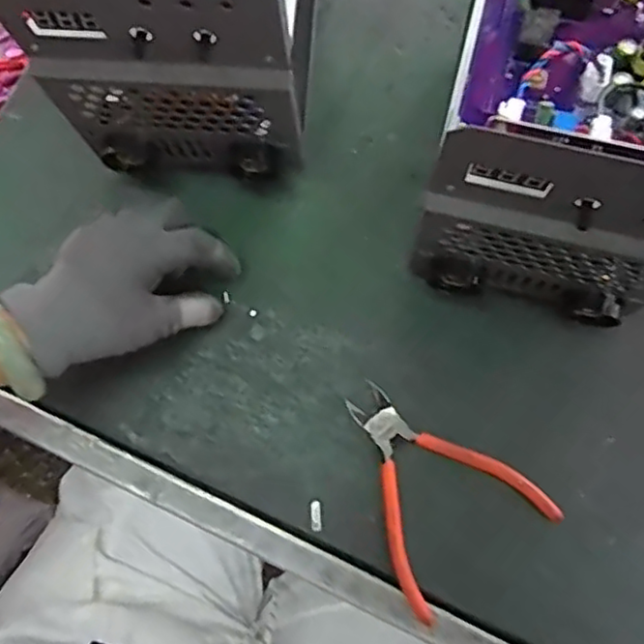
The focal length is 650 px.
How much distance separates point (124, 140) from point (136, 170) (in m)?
0.04

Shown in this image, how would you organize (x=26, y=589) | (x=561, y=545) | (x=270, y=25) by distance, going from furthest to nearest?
1. (x=26, y=589)
2. (x=561, y=545)
3. (x=270, y=25)

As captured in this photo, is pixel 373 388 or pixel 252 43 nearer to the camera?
pixel 252 43

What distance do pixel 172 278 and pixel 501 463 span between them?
0.26m

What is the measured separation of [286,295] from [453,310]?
4.65 inches

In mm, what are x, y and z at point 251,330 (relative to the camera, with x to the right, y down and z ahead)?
(-50, 6, 463)

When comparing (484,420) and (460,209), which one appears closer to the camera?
(460,209)

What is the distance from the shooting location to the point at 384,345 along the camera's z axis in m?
0.45

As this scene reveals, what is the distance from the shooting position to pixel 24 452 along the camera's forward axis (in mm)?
1167

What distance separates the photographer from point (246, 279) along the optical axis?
471 millimetres

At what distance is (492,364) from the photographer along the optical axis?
0.44 metres

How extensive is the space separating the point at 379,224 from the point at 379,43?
0.487 feet

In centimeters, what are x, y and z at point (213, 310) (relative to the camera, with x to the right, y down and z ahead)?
(-7.4, -0.8, 44.7)

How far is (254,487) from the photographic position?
43.9cm

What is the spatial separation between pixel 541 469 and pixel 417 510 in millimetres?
86

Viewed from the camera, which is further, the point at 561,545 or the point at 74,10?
the point at 561,545

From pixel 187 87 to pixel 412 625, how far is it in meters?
0.36

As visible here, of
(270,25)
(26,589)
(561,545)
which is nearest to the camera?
(270,25)

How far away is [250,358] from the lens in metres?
0.46

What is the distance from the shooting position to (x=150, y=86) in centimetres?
38.0

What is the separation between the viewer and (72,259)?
0.42 metres

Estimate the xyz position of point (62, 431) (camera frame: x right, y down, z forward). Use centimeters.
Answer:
(-18.1, 7.6, 45.7)

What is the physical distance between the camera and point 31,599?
522 millimetres
